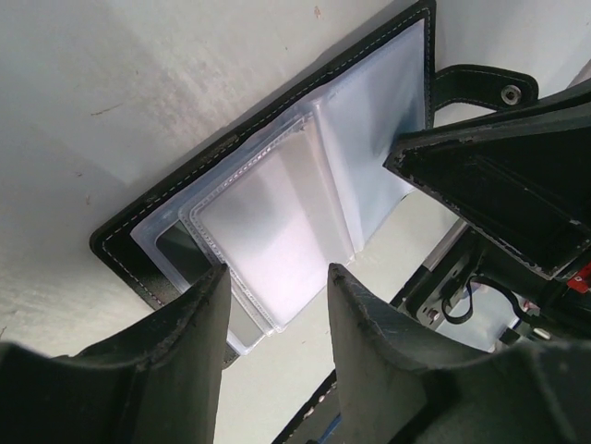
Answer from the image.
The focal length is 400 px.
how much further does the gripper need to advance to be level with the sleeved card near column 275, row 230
About 0.022 m.
